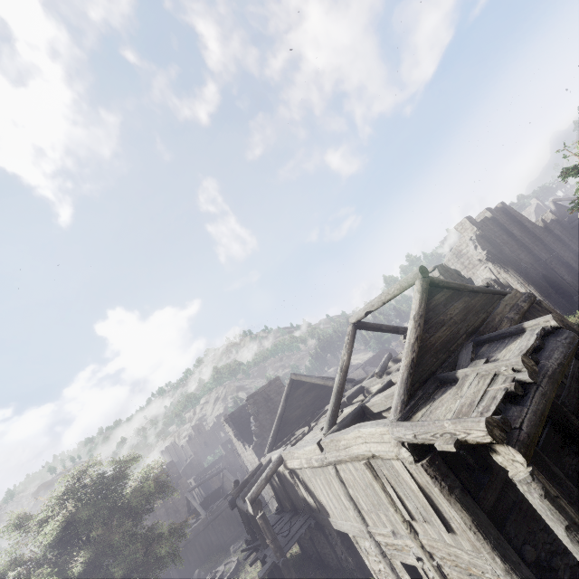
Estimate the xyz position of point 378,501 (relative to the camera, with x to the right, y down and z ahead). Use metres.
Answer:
(2.67, 6.35, 8.66)

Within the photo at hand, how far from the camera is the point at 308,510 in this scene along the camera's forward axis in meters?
13.5

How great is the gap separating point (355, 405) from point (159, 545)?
38.4ft

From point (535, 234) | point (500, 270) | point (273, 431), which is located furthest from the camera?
point (535, 234)

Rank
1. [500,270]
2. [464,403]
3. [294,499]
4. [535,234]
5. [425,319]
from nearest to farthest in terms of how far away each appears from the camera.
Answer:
[464,403]
[425,319]
[294,499]
[500,270]
[535,234]

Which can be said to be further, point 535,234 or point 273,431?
point 535,234

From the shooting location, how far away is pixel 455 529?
21.2ft

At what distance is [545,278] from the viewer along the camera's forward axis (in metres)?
26.6

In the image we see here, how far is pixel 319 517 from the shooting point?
12.8 m

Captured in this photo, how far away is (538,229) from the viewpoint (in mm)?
32781

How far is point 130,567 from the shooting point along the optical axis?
13.3 m

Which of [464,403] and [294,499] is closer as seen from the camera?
[464,403]

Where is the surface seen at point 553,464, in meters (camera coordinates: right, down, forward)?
(6.48, 4.30, 7.11)

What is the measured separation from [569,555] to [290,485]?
11084 millimetres

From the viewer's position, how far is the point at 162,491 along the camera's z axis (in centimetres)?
1850

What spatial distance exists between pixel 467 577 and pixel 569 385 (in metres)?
6.65

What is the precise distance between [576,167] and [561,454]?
13.9 metres

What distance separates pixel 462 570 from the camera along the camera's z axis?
670 cm

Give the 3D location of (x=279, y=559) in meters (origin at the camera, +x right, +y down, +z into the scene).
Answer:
(-0.44, 11.41, 12.23)

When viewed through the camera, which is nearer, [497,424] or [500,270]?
[497,424]

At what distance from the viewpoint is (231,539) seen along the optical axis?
98.3 feet

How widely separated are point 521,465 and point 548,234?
39.0 metres

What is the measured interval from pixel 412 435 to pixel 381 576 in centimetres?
765
